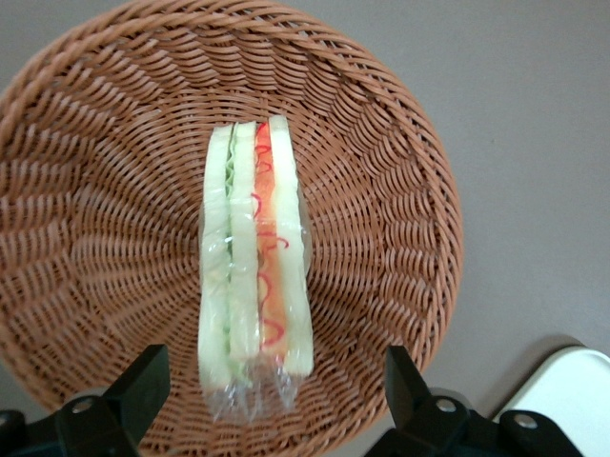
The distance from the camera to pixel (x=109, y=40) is nineteen centimetres.
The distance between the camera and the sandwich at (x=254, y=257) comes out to seventeen centimetres.
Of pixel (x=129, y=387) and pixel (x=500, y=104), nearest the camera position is pixel (x=129, y=387).
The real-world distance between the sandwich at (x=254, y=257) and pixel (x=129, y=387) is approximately seven centimetres.
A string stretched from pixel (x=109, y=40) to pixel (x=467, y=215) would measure twenty-six centimetres.
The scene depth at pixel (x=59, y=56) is nineteen centimetres.
